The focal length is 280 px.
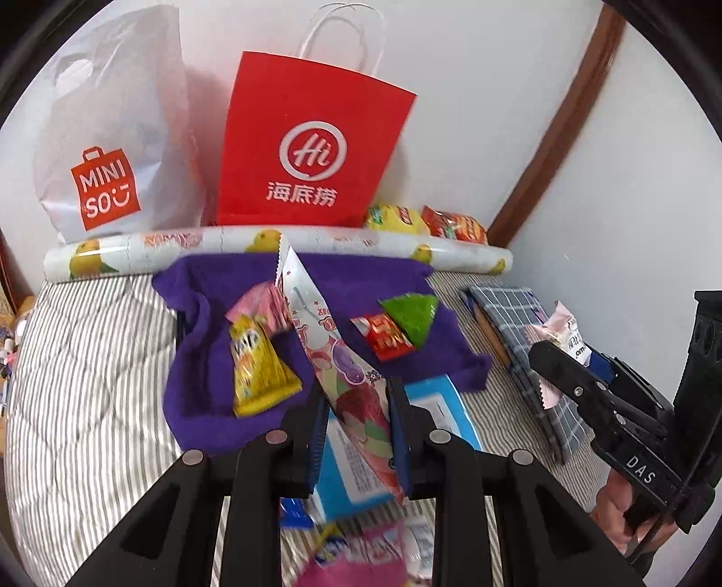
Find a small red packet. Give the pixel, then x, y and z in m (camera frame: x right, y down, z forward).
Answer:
(384, 337), at (0.032, 0.027, 0.317)

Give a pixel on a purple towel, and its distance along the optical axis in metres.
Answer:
(203, 361), 0.234 metres

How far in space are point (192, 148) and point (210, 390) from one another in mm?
295

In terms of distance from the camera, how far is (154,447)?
0.553ft

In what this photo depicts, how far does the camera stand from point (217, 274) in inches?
11.75

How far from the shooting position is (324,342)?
11.4cm

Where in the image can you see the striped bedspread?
(90,361)

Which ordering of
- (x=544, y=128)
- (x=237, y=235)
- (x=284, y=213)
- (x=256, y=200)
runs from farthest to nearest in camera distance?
1. (x=544, y=128)
2. (x=284, y=213)
3. (x=256, y=200)
4. (x=237, y=235)

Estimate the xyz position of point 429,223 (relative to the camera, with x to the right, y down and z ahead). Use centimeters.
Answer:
(15.8, -19.2, 55.9)

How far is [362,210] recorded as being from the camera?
0.404m

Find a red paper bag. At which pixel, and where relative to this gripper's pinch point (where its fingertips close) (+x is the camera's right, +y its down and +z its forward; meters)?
(312, 145), offset (-0.054, -0.241, 0.163)

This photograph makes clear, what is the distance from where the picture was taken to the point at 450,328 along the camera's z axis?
0.354m

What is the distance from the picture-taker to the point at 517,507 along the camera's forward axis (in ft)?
0.154

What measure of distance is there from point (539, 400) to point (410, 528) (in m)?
0.268

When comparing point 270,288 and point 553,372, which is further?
point 270,288

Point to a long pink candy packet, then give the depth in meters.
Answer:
[336,357], 0.111 meters

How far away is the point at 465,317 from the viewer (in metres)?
0.437

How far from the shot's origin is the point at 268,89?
8.63 inches

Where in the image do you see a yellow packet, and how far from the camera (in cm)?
[260, 366], 21.6 cm

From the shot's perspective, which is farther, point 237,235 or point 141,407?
point 237,235

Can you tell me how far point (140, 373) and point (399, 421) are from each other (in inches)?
10.00

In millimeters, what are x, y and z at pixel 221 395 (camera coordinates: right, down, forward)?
(-121, 74, 222)

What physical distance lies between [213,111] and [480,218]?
66.8 cm
